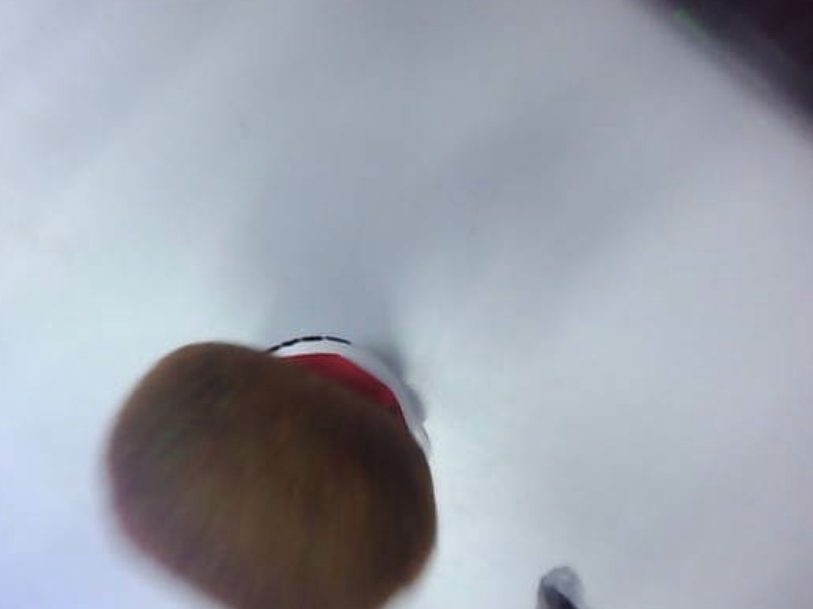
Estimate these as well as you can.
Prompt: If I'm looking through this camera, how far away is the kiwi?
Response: 131 millimeters.

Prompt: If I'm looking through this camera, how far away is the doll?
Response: 195 millimeters.

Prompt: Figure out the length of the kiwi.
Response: 68 millimeters.

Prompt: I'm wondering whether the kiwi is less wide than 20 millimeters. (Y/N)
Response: N.

